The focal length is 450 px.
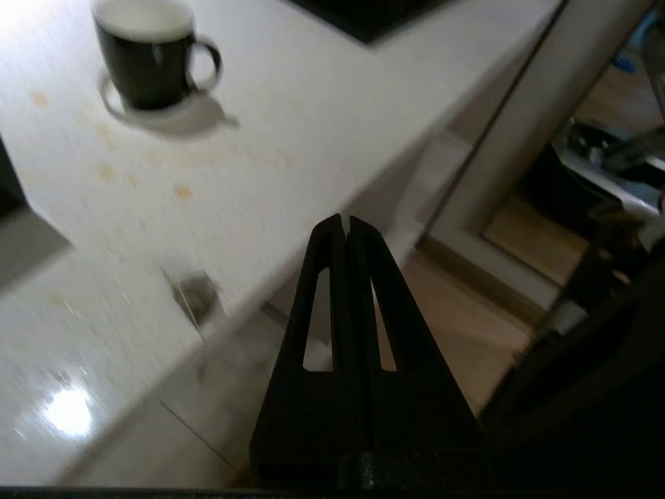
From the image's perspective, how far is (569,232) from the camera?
1837 mm

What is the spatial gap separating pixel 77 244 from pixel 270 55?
0.369 metres

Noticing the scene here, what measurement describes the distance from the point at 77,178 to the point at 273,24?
384 mm

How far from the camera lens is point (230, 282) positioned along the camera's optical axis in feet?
1.225

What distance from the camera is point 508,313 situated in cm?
150.9

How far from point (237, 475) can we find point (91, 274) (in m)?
0.833

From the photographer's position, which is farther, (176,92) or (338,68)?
(338,68)

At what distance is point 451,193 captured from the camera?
4.478 ft

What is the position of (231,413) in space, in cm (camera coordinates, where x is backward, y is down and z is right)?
(-108.6, 40.3, -25.1)

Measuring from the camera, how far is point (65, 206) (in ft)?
1.239

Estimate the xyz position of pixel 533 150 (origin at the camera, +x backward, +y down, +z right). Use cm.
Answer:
(-115.7, -24.7, 50.0)

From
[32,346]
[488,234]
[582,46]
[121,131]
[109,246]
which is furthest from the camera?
[488,234]

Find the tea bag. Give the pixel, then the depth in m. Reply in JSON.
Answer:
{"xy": [199, 295], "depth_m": 0.352}

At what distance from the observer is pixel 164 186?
419 mm

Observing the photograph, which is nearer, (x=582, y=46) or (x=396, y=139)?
(x=396, y=139)

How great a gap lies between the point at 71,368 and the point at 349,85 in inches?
18.28

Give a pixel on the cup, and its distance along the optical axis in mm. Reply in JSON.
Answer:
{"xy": [152, 50], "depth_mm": 406}

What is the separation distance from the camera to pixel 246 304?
1.217 ft

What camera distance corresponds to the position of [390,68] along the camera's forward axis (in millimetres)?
644
